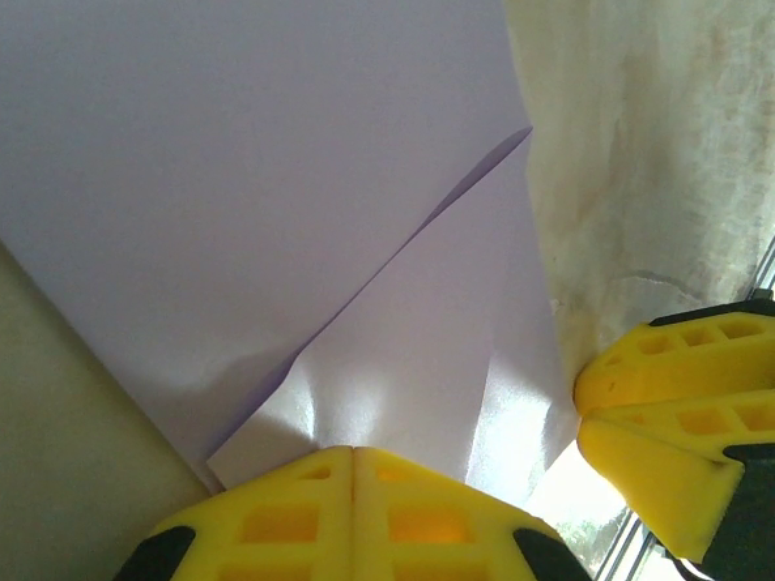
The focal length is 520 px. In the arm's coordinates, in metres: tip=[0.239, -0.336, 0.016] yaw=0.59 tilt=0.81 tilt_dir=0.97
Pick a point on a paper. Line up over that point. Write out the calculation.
Paper: at (204, 150)
Spot straight below the gripper: (345, 469)
Error right in the picture ≈ -0.027 m
Error up in the picture ≈ 0.057 m
Picture right, in the arm's axes = (cos(yaw), sin(yaw)) = (cos(0.59), sin(0.59)) = (0.831, 0.556)
Picture up, in the arm's axes = (-sin(yaw), cos(yaw)) = (-0.556, 0.831)
Move = error right · picture right + error up · picture up = -0.027 · (0.831, 0.556) + 0.057 · (-0.556, 0.831) = (-0.054, 0.032) m
Goal = tip + move = (0.239, -0.336) + (-0.054, 0.032) = (0.185, -0.304) m
Distance to move = √((-0.054)² + 0.032²) = 0.063 m
Lined up before moving (within 0.02 m)? 0.063 ≥ 0.02, so no
